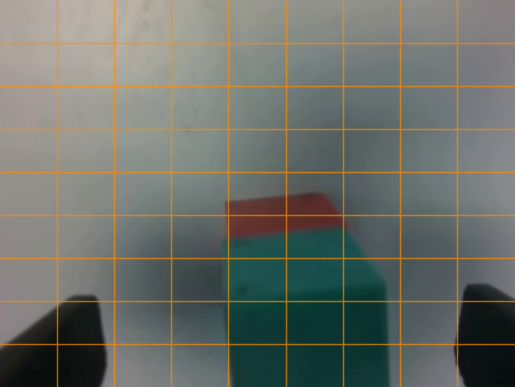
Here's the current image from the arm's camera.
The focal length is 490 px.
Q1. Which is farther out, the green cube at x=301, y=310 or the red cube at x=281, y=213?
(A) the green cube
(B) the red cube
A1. (B)

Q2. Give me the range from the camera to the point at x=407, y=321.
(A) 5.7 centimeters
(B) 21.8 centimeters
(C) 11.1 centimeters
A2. (B)

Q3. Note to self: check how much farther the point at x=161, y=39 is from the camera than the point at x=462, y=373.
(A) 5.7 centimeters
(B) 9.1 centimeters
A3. (A)

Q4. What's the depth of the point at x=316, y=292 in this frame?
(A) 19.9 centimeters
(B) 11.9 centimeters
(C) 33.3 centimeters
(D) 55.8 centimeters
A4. (B)

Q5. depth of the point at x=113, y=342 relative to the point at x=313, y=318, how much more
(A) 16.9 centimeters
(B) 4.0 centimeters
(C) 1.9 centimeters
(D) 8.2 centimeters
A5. (D)

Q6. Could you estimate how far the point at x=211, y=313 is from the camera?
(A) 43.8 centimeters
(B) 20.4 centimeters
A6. (B)

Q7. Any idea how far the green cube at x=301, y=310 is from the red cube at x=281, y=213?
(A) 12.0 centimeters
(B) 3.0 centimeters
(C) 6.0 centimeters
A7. (C)

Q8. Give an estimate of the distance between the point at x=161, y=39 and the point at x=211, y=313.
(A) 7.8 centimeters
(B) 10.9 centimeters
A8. (B)

